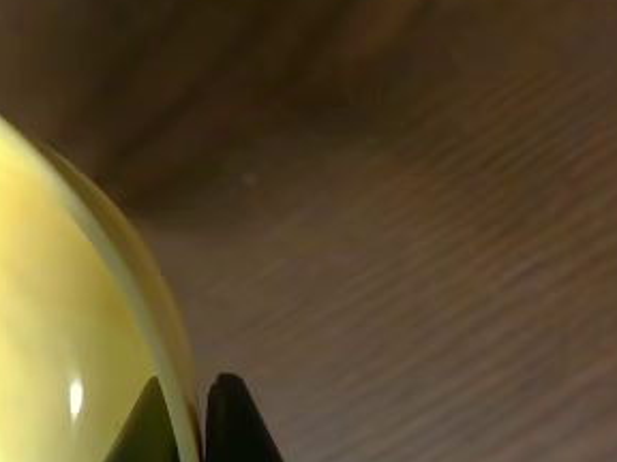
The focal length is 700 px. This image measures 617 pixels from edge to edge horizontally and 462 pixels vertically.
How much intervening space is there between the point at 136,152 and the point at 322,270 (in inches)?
3.10

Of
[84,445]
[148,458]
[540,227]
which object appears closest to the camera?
[148,458]

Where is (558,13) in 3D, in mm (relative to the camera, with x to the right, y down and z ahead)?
(78, -70, 233)

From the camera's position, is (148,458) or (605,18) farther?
(605,18)

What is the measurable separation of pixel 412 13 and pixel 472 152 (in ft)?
0.167

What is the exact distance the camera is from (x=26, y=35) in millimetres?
254

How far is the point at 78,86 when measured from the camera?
0.821 ft

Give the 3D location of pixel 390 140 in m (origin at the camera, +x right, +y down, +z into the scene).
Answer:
(0.026, -0.030, 0.236)

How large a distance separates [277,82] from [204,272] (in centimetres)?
7.1

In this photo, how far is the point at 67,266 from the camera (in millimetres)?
125

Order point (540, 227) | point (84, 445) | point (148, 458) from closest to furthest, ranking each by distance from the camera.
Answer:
point (148, 458) < point (84, 445) < point (540, 227)

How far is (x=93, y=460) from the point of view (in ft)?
0.427

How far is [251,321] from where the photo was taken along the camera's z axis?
0.237m

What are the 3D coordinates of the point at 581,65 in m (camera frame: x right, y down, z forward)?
(0.084, -0.052, 0.231)

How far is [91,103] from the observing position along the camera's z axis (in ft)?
0.817

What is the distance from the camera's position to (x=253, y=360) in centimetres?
23.6

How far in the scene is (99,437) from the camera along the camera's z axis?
0.130 m

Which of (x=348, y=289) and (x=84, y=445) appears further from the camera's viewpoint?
(x=348, y=289)

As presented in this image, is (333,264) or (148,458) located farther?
(333,264)

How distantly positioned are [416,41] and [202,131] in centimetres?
7.9

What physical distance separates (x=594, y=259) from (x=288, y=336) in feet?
0.315

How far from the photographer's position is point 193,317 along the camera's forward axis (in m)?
0.239

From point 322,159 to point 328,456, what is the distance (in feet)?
0.316
